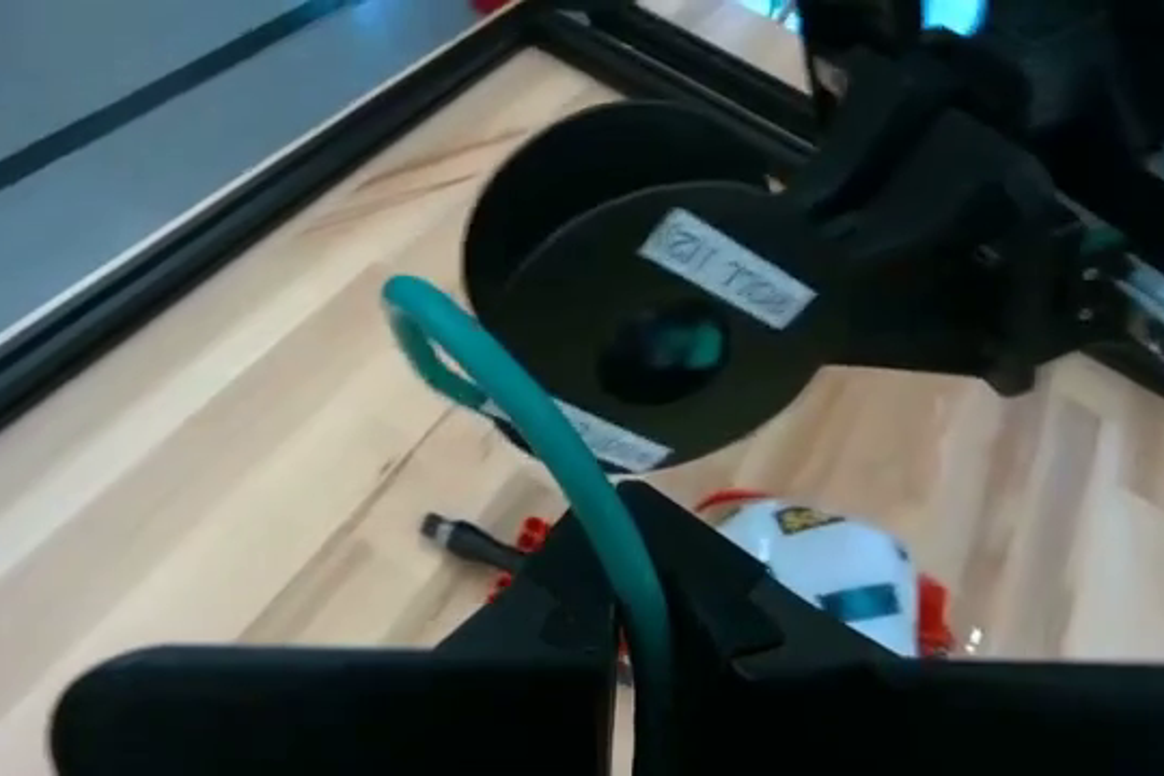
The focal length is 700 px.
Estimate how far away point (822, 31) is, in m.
0.199
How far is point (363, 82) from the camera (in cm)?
168.9
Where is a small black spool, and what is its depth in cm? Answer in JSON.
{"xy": [649, 348], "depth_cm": 12.4}
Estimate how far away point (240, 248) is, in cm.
36.6
